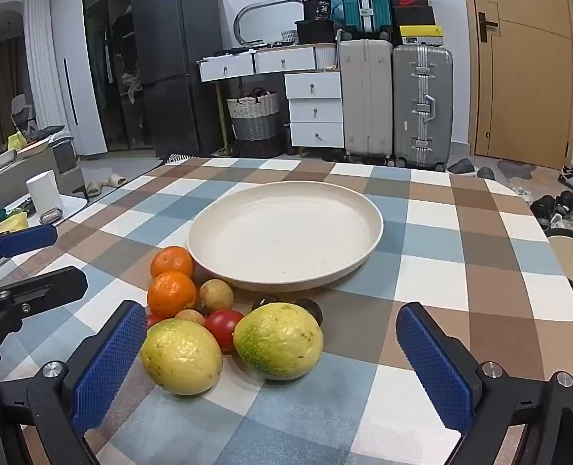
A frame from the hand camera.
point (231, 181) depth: 49 centimeters
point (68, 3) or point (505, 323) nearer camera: Point (505, 323)
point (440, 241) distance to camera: 30 centimeters
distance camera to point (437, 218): 34 centimeters
